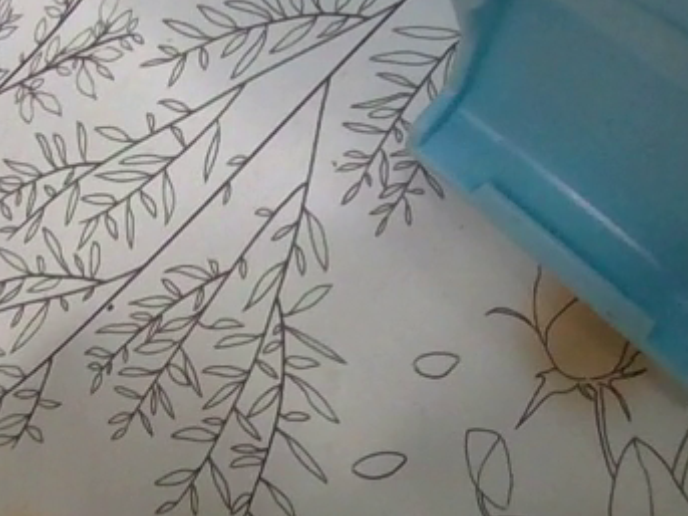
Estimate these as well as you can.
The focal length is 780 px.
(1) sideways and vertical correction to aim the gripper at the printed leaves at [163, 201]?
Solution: Left by 2.5 centimeters and up by 0.9 centimeters
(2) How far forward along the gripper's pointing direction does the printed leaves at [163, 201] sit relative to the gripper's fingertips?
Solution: Around 3.8 centimeters
